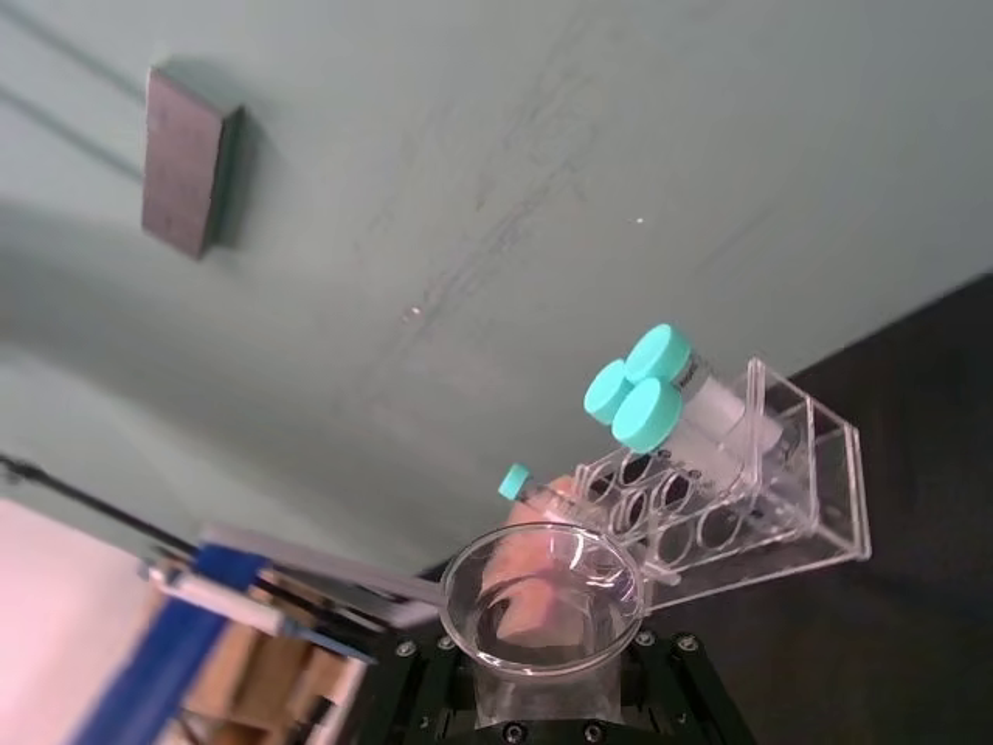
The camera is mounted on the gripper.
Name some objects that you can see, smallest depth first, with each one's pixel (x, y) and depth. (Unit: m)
1. teal-capped tube: [650, 419]; 0.265 m
2. clear tube rack: [798, 508]; 0.272 m
3. teal-capped tube: [663, 353]; 0.285 m
4. teal-capped tube: [610, 387]; 0.317 m
5. teal-capped tube: [518, 485]; 0.368 m
6. brown rectangular block: [191, 140]; 0.698 m

